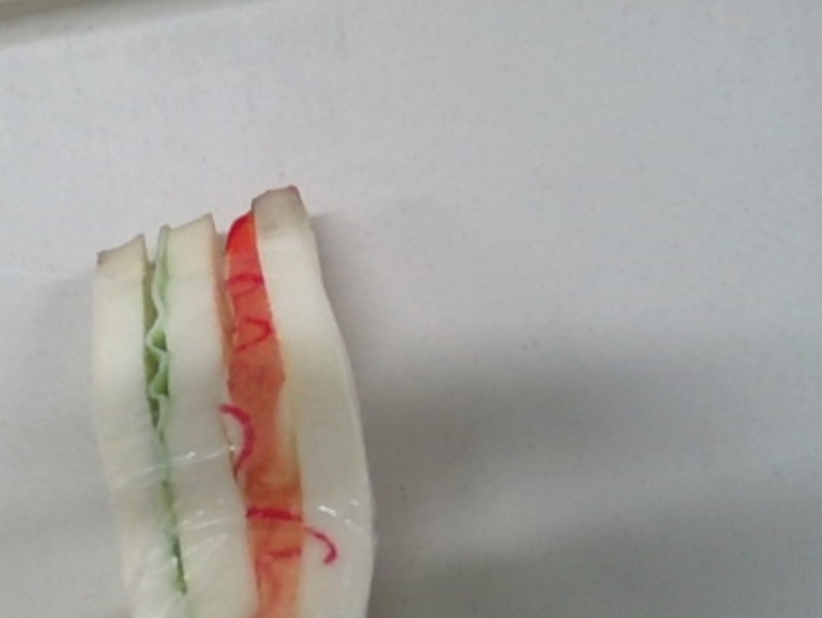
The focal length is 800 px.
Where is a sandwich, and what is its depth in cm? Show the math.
Location: (234, 500)
Endpoints: (121, 565), (373, 520)
Size in pixels = √((373 - 121)² + (565 - 520)²) = 256 px
True size ≈ 4.4 cm
Distance = focal length · true size / size in pixels = 800 · 4.4 / 256 = 13.8 cm
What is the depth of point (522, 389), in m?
0.212
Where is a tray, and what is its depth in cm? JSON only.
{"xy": [675, 312], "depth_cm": 21.1}
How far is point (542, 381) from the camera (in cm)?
21.2
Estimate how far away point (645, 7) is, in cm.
20.0
